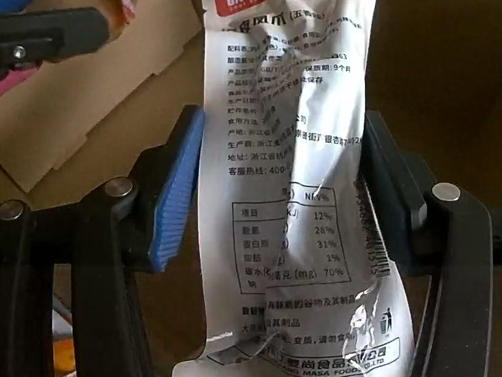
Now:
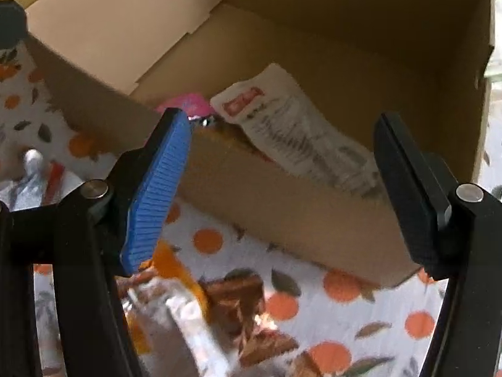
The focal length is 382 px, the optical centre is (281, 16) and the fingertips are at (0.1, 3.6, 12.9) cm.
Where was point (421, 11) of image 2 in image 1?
[454, 45]
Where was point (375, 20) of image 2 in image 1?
[392, 56]
